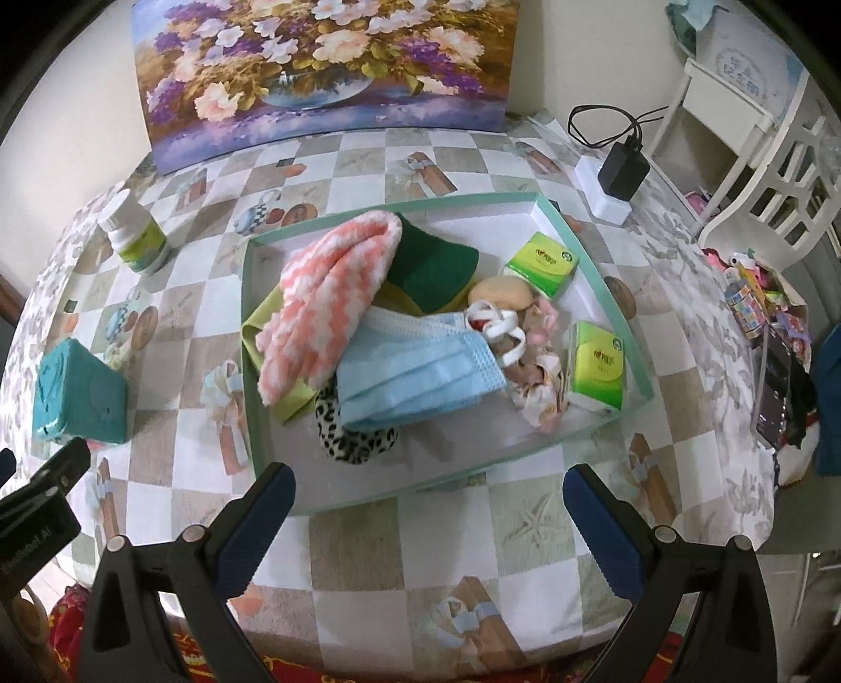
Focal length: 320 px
- Is the blue face mask more than 15 centimeters wide?
= No.
- As seen in the frame, should the green sponge be carried up or down to reach the tray @ <442, 449>?
= down
- How far should the pink zigzag towel @ <328, 285> move left/right, up/down and forward/back, in the camera's frame, to reach where the blue face mask @ <404, 368> is? Use centimetres.
= right: 4.6, down: 4.9, back: 1.7
